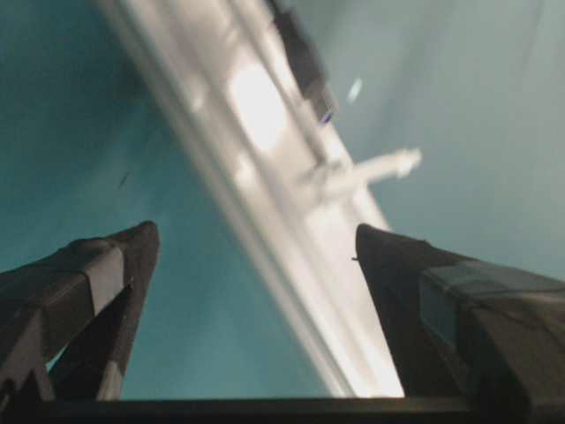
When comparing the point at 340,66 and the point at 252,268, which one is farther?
the point at 340,66

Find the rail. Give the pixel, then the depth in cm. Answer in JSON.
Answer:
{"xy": [265, 105], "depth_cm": 24.7}

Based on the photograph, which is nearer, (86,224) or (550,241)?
(86,224)

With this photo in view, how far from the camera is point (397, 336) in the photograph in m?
0.138

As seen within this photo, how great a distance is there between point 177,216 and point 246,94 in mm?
61

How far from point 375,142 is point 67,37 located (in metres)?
0.166

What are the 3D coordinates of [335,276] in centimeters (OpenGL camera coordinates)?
(2.8, -3.0, -24.8)

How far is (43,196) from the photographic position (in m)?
0.220

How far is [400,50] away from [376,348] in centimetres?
18.0

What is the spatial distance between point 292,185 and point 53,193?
0.098m

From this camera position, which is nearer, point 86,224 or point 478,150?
point 86,224

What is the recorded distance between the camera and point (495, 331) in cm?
8.1

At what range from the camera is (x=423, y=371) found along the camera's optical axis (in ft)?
0.413

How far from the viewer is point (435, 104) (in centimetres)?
34.2

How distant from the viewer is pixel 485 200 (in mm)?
346

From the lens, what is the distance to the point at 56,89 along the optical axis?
230 mm

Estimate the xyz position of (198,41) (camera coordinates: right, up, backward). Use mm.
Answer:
(-31, 71, -238)

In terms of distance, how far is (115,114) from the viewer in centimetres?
24.1
